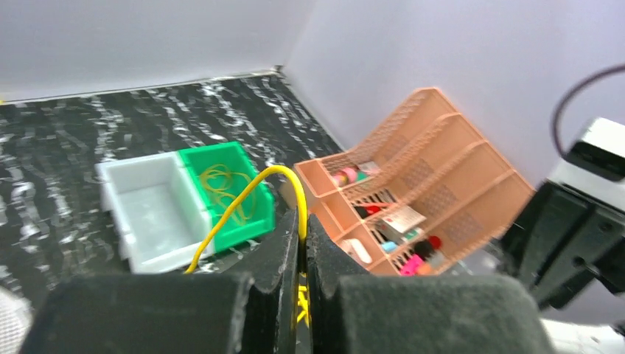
Along the optical axis, pixel (402, 244) lies beyond pixel (165, 182) by 14.9 centimeters.
Along the optical axis, pixel (62, 86) lies beyond pixel (324, 245) by 50.2 centimeters.
Pixel (95, 210) is at a depth of 50.4 centimeters.
